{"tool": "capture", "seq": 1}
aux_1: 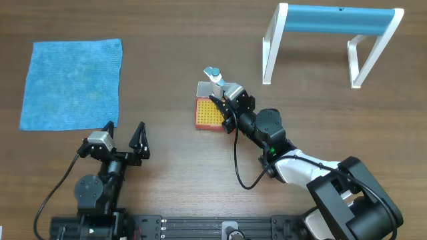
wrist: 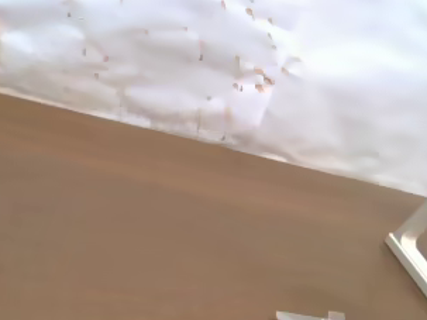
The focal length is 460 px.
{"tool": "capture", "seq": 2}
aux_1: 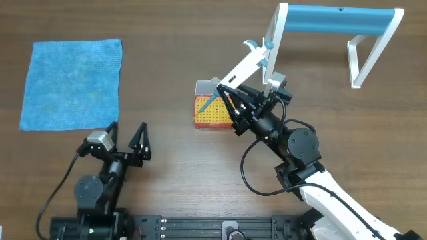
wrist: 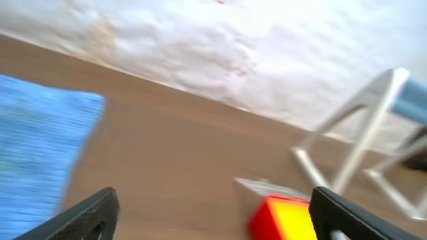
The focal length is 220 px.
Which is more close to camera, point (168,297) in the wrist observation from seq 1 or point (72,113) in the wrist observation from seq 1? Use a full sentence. Comparing how far point (168,297) in the wrist observation from seq 1 and point (72,113) in the wrist observation from seq 1 are from the camera, the nearer is point (168,297) in the wrist observation from seq 1.
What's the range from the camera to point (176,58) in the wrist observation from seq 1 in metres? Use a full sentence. Point (176,58) in the wrist observation from seq 1 is at a depth of 0.591 meters.
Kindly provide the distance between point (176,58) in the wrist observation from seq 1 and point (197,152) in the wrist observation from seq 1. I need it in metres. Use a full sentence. Between point (176,58) in the wrist observation from seq 1 and point (197,152) in the wrist observation from seq 1, the distance is 0.124 meters.
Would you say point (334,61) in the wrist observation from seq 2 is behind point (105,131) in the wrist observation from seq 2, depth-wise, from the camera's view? yes
